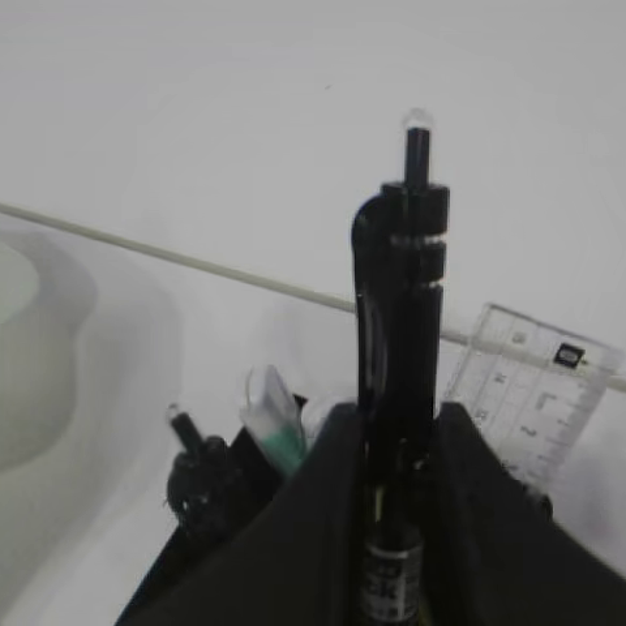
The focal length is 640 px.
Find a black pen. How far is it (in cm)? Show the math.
Location: (399, 287)
Endpoints: (357, 370), (435, 376)
Apparent size = sqrt((435 - 357)^2 + (376 - 370)^2) = 78 px
Real size: about 1.4 cm
Depth = focal length * real size / apparent size = 640 * 1.4 / 78 = 11.5 cm
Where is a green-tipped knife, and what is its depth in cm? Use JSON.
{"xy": [274, 419], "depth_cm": 14.5}
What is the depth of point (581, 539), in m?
0.230
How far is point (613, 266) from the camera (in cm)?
30.5
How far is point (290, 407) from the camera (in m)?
0.151
